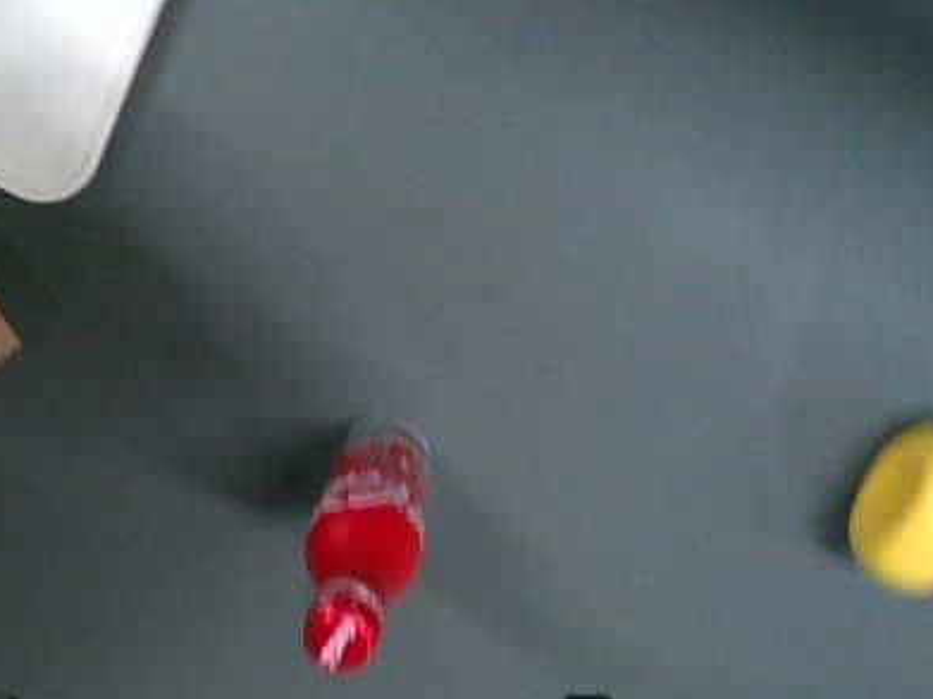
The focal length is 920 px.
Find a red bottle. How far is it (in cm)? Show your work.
Pixel: (363, 552)
Endpoints: (306, 542), (420, 550)
Size in the image = √((420 − 306)² + (550 − 542)²) = 114 px
Actual size ≈ 5.1 cm
Depth = focal length × actual size ÷ size in the image = 920 × 5.1 ÷ 114 = 41.2 cm
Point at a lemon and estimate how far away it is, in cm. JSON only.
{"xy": [927, 504], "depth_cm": 43.2}
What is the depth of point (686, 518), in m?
0.501
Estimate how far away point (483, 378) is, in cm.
49.4
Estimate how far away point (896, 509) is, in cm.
44.6
